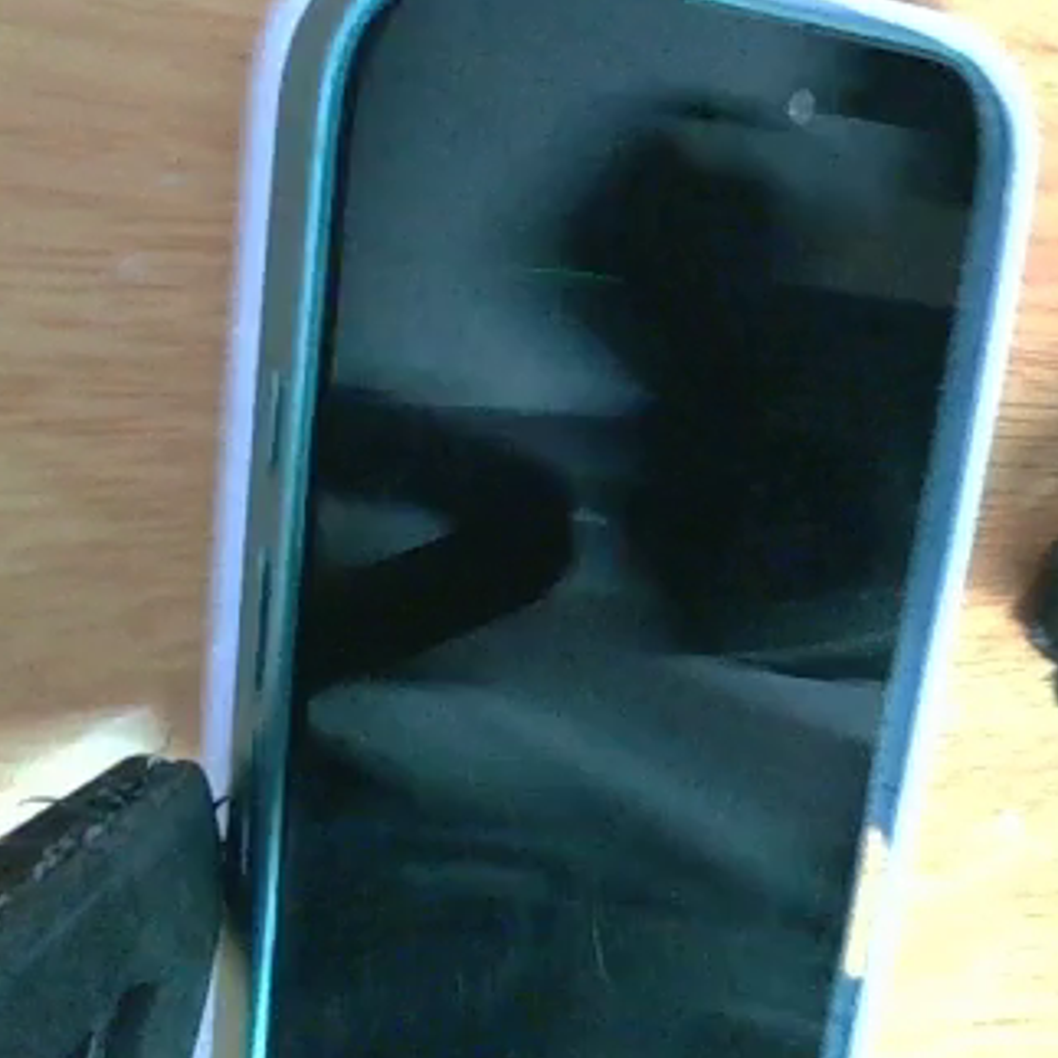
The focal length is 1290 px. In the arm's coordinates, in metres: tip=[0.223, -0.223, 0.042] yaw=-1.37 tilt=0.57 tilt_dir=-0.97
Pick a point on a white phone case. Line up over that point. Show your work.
White phone case: pixel (1003, 230)
Going straight down, the gripper lands at: (535, 712)
Gap right in the picture ≈ 0.046 m
Gap up in the picture ≈ 0.041 m
Picture right, in the arm's axes = (cos(yaw), sin(yaw)) = (cos(-1.37), sin(-1.37)) = (0.199, -0.980)
Picture up, in the arm's axes = (-sin(yaw), cos(yaw)) = (0.980, 0.199)
Move = gap right × picture right + gap up × picture up = 0.046 × (0.199, -0.980) + 0.041 × (0.980, 0.199) = (0.049, -0.037) m
Goal = tip + move = (0.223, -0.223) + (0.049, -0.037) = (0.272, -0.260) m
Length of the move = √(0.049² + (-0.037)²) = 0.061 m
Already lined up (within 0.02 m)? 0.061 ≥ 0.02, so no
